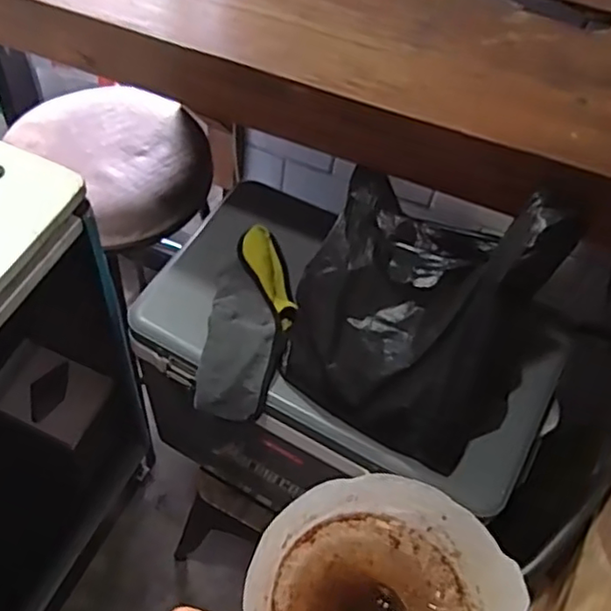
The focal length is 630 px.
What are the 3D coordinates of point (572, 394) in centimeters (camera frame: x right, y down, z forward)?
(32.3, 11.7, 85.1)

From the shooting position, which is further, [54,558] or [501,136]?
[54,558]

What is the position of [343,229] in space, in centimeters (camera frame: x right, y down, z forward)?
(3.2, -7.4, 67.2)

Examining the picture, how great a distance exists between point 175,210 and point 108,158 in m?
0.14

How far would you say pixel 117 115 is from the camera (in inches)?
42.10

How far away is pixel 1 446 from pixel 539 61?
0.88 meters

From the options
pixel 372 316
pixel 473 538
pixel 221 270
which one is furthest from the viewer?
pixel 221 270

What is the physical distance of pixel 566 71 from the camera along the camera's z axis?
0.66 meters

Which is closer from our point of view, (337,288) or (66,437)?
(337,288)

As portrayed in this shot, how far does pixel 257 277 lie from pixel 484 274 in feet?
0.94

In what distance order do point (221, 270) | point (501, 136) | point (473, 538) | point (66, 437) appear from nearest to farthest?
point (473, 538), point (501, 136), point (221, 270), point (66, 437)

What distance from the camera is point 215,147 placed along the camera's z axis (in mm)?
1234

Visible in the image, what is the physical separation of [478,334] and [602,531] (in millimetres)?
292

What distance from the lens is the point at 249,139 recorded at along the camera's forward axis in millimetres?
1293

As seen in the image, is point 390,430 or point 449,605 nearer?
point 449,605

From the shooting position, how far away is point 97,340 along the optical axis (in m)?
1.16

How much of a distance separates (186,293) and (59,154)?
39.1cm

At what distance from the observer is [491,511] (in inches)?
27.46

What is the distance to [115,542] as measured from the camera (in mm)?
1342

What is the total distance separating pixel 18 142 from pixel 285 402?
66.4 centimetres

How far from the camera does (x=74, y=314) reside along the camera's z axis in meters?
1.15

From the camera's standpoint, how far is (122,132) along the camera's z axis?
1.05 m

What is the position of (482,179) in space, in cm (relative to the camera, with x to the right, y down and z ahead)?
(16.6, -11.9, 68.0)
